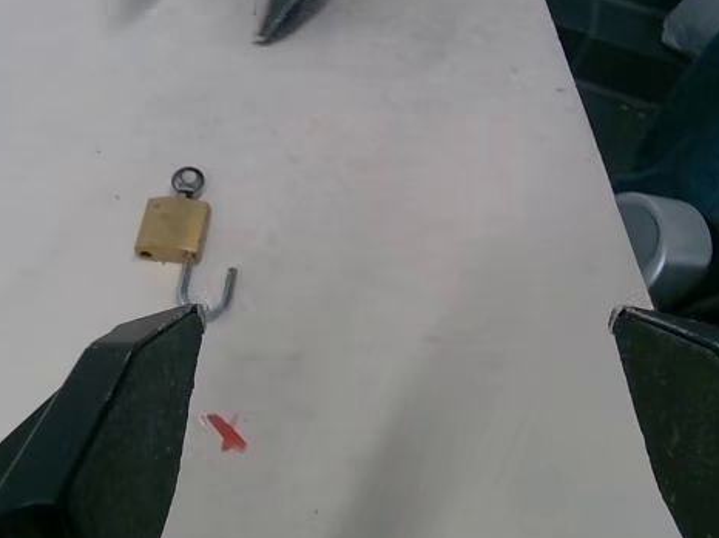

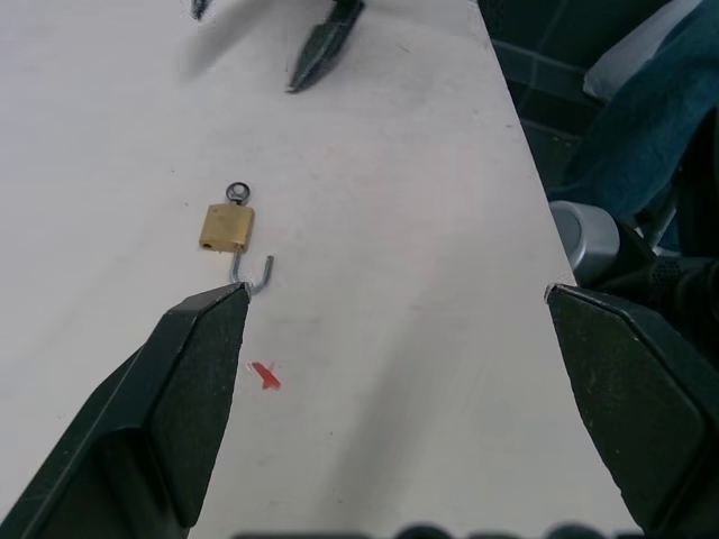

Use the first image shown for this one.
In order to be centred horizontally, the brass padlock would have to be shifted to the right.
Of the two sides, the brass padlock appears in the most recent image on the left.
